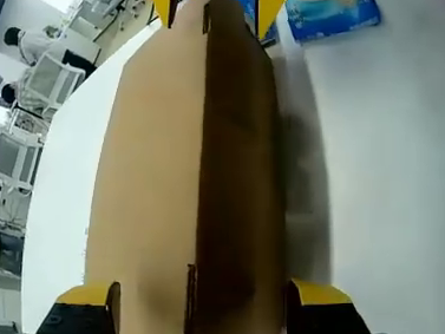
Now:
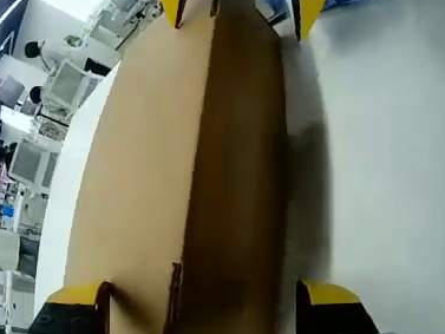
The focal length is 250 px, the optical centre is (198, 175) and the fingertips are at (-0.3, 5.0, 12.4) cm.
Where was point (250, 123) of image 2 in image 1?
[249, 134]
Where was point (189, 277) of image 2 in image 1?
[202, 276]
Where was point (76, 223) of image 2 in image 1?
[92, 227]
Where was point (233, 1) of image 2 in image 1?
[223, 19]
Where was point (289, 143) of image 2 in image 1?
[286, 152]
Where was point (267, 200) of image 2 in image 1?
[268, 205]
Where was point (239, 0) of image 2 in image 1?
[229, 18]
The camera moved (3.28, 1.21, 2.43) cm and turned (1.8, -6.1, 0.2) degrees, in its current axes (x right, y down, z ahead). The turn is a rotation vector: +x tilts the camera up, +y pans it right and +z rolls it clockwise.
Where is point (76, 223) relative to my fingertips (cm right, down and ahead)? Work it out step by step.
In image 1: (92, 227)
Lens distortion: too large to triangulate
Estimated depth ≈ 17.4 cm
Right of the camera ≈ -9.5 cm
Down from the camera ≈ 3.7 cm
From the fingertips = (right, down, depth) − fingertips = (-9.5, 3.7, 17.4) − (-0.3, 5.0, 12.4) = (-9.2, -1.3, 5.0) cm
If I closed now, would that point be between the fingertips? no
